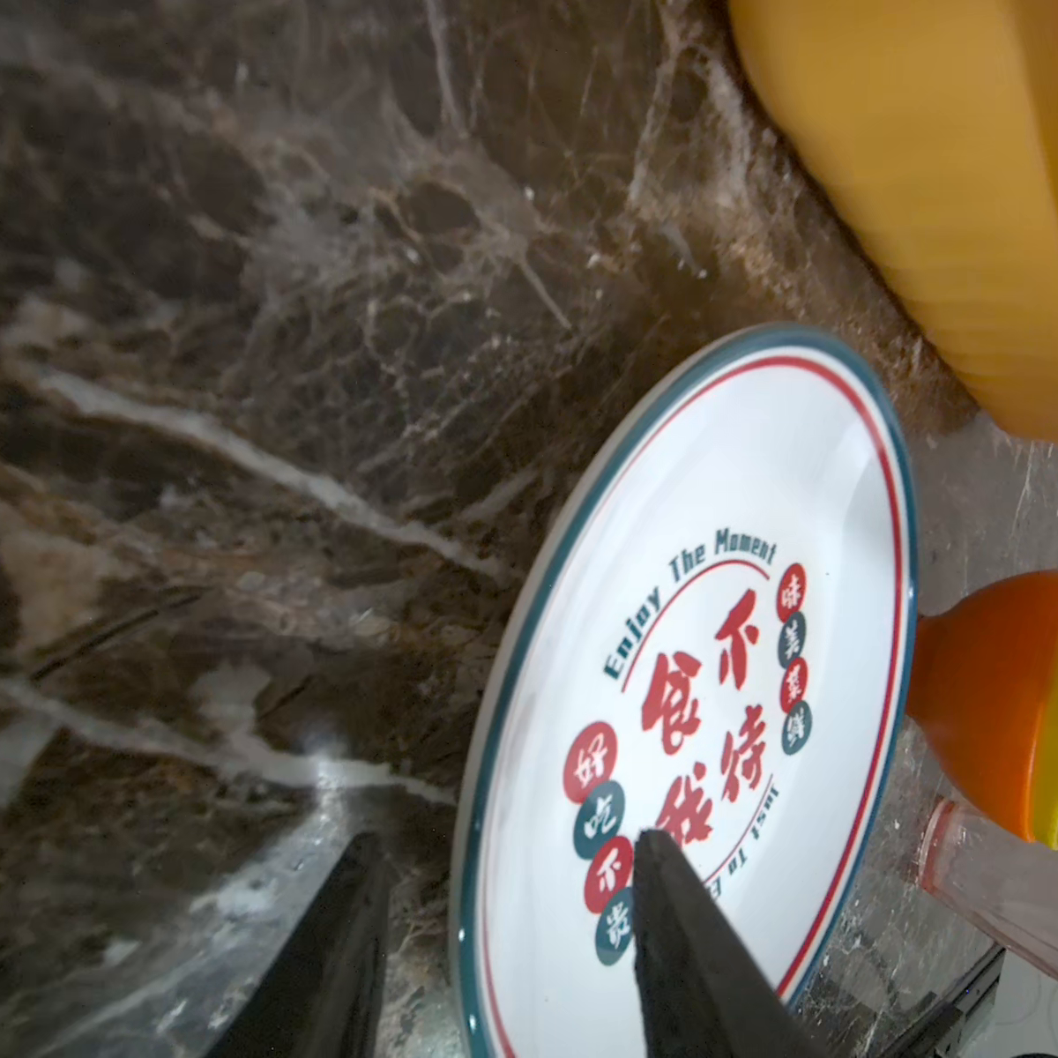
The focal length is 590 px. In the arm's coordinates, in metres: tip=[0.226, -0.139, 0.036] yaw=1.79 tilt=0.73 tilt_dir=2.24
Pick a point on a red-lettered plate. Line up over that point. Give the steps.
Red-lettered plate: at (695, 703)
Going straight down, the gripper lands at: (480, 852)
Gap right in the image ≈ 0.087 m
Gap up in the image ≈ -0.007 m (measured parallel to the ground, though from here the point appears above the landing spot)
Image right, in the arm's axes = (cos(yaw), sin(yaw)) = (cos(1.79), sin(1.79)) = (-0.217, 0.976)
Image up, in the arm's axes = (-sin(yaw), cos(yaw)) = (-0.976, -0.217)
Move = gap right · image right + gap up · image up = 0.087 · (-0.217, 0.976) + (-0.007) · (-0.976, -0.217) = (-0.012, 0.086) m
New position = tip + move = (0.226, -0.139) + (-0.012, 0.086) = (0.214, -0.053) m
Length of the move = √((-0.012)² + 0.086²) = 0.087 m
Lined up before moving (within 0.02 m)? 0.087 ≥ 0.02, so no
